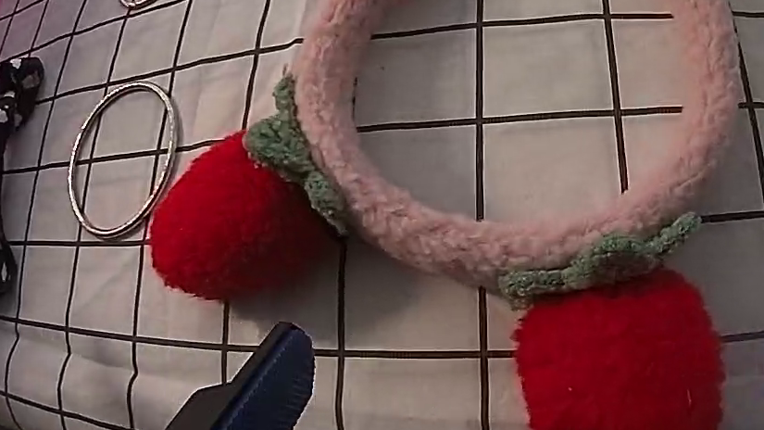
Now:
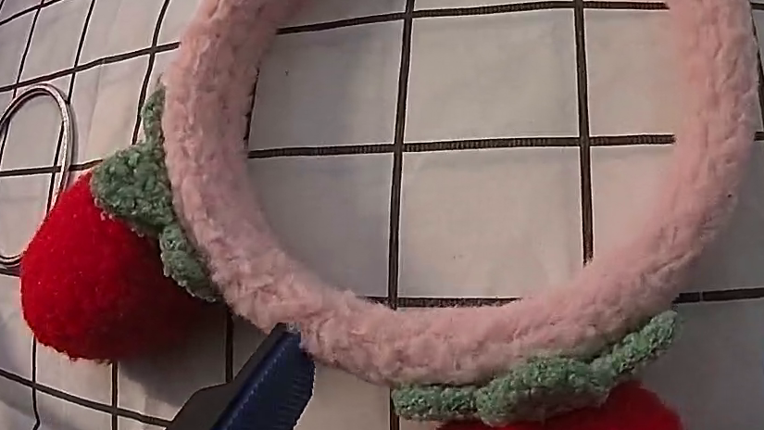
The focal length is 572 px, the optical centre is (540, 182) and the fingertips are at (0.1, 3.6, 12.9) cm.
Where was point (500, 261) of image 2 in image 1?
[560, 198]
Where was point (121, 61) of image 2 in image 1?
[225, 61]
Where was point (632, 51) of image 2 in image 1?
[648, 49]
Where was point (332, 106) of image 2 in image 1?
[421, 93]
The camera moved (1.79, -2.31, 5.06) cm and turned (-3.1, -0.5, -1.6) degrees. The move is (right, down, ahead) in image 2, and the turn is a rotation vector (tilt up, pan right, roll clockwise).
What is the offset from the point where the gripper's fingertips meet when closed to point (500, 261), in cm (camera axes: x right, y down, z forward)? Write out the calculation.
Match in image 1: (560, 198)
Lens distortion: small
With the camera's turn undone = (560, 198) rotated by (3.1, 0.5, 1.6) degrees = (565, 168)
Parallax in y = 168 − 261 = -93 px
Pixels from centre = 168 − 182 = -14 px
Depth = (focal length × move down − pixels from centre × move ahead) ÷ parallax = (572 × (-2.31) − (-14) × 5.06) ÷ (-93) = (-1321.32 − (-70.84)) ÷ (-93) = -1250.48 ÷ (-93) = 13.4 cm
Right of the camera = (x − centre x) × depth ÷ focal length = (500 − 540) × 13.4 ÷ 572 = -0.9 cm
Down from the camera = (y − centre y) × depth ÷ focal length = (261 − 182) × 13.4 ÷ 572 = 1.9 cm
From the fingertips = (right, down, depth) − fingertips = (-0.9, 1.9, 13.4) − (0.1, 3.6, 12.9) = (-1.0, -1.7, 0.5) cm
Is that point where the fingertips would close? maybe
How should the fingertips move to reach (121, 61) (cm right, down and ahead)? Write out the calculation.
Match in image 1: (225, 61)
Lens distortion: too large to triangulate
Estimated depth ≈ 15.8 cm
Right of the camera ≈ -14.7 cm
Down from the camera ≈ -4.2 cm
From the fingertips = (right, down, depth) − fingertips = (-14.7, -4.2, 15.8) − (0.1, 3.6, 12.9) = (-14.8, -7.8, 2.9) cm
Is that point where the fingertips would close? no
